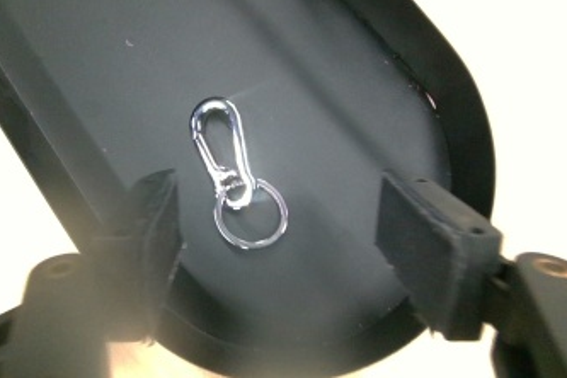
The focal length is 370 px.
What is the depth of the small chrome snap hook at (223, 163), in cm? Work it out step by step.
True span ≈ 6.7 cm
Endpoints: (195, 109), (266, 245)
Apparent span = sqrt((266 - 195)^2 + (245 - 109)^2) = 153 px
Distance from the camera = focal length * true span / apparent span = 370 * 6.7 / 153 = 16.2 cm
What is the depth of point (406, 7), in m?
0.151
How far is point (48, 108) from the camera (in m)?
0.168
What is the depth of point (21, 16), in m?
0.176
